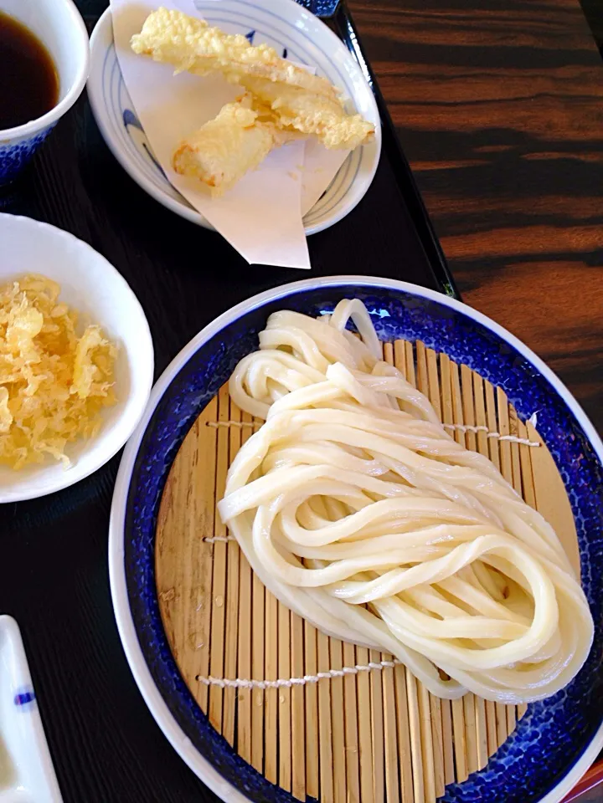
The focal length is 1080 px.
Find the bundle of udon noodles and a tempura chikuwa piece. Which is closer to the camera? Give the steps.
Bundle of udon noodles: pixel (396, 520), depth ≈ 47.4 cm
Tempura chikuwa piece: pixel (255, 75), depth ≈ 53.3 cm
Compare the depths: 47.4 < 53.3
Closer: bundle of udon noodles
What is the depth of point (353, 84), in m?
0.58
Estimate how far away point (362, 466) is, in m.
0.48
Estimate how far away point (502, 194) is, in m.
0.64
